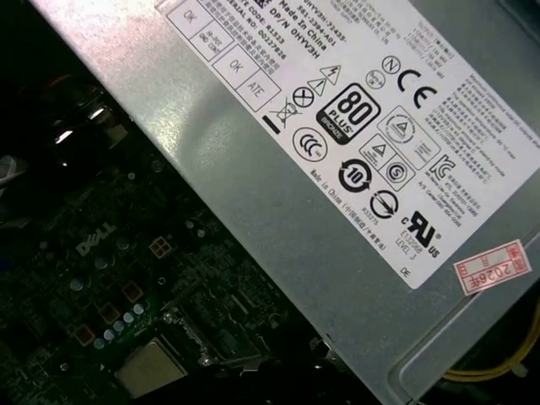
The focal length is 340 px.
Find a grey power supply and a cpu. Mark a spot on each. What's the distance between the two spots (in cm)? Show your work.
Grey power supply: at (337, 127), depth ~ 6.9 cm
Cpu: at (152, 367), depth ~ 19.4 cm
Gap across the image ~ 13.8 cm
Depth gap = 19.4 - 6.9 = 12.5 cm
Total distance = sqrt(gap across the image**2 + depth gap**2) = sqrt(13.8**2 + 12.5**2) = 18.6 cm
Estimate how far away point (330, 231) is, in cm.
6.7
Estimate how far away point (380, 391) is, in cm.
6.5
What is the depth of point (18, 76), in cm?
12.7
